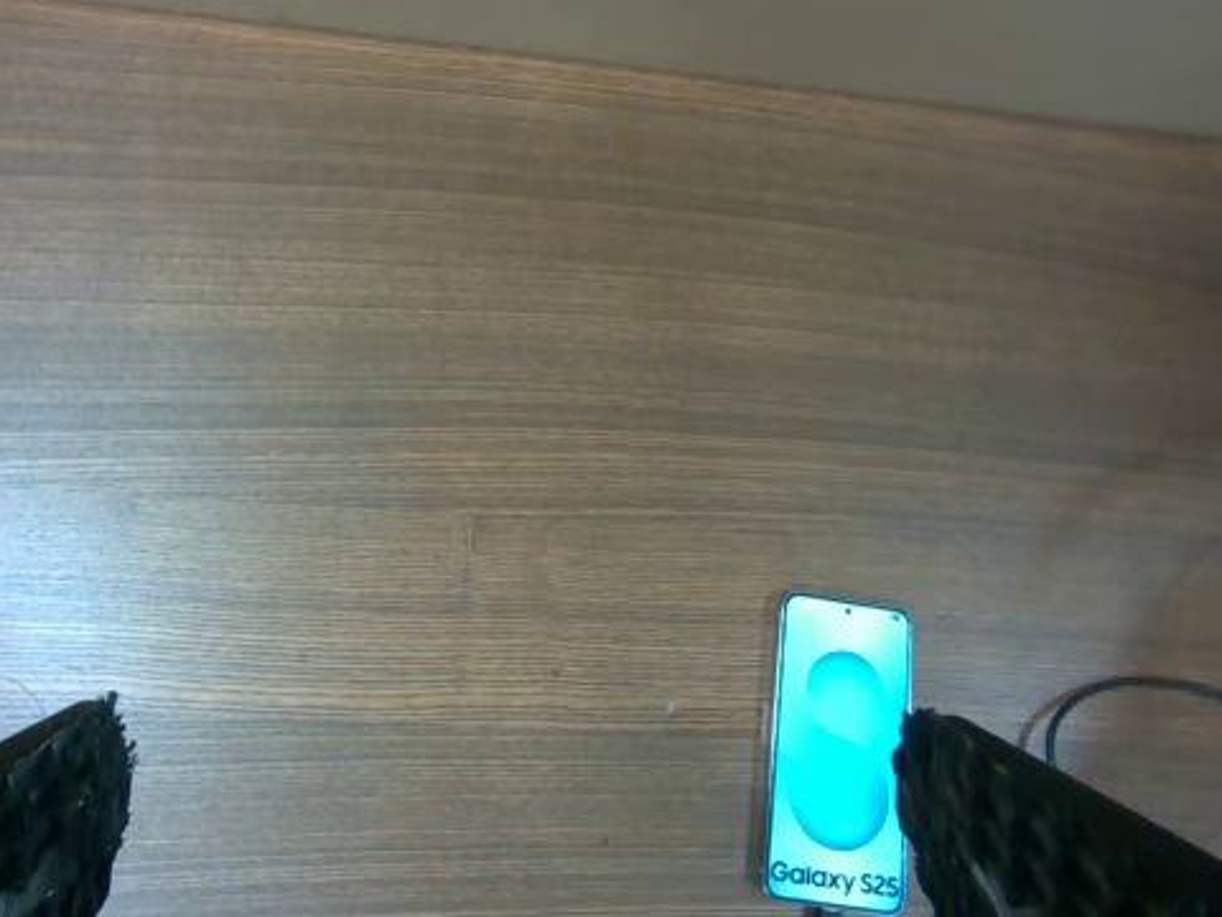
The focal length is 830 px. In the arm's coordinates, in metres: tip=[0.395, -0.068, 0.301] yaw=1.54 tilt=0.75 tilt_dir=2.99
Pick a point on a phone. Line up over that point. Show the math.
Phone: pixel (836, 841)
Where the gripper would land: (449, 717)
Error right in the image ≈ 0.190 m
Error up in the image ≈ -0.058 m
Image right, in the arm's axes = (cos(yaw), sin(yaw)) = (cos(1.54), sin(1.54)) = (0.031, 1.000)
Image up, in the arm's axes = (-sin(yaw), cos(yaw)) = (-1.000, 0.031)
Move = error right × image right + error up × image up = 0.190 × (0.031, 1.000) + (-0.058) × (-1.000, 0.031) = (0.064, 0.188) m
Target = tip + move = (0.395, -0.068) + (0.064, 0.188) = (0.459, 0.120) m
Distance to move = √(0.064² + 0.188²) = 0.199 m
Lined up already (within 0.02 m)? 0.199 ≥ 0.02, so no
